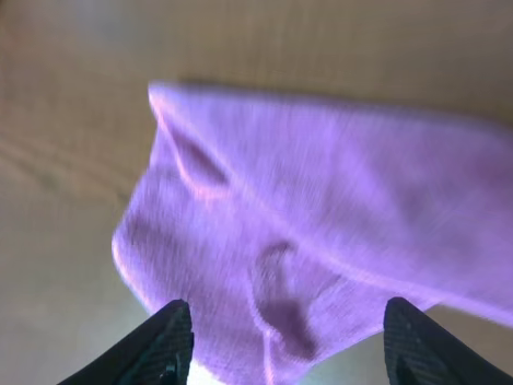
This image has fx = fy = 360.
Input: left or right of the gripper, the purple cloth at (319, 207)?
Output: Should be right.
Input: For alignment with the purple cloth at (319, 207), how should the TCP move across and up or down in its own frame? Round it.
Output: It's 2 cm right and 3 cm down in the gripper's frame.
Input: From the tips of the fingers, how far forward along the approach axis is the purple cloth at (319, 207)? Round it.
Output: About 13 cm.
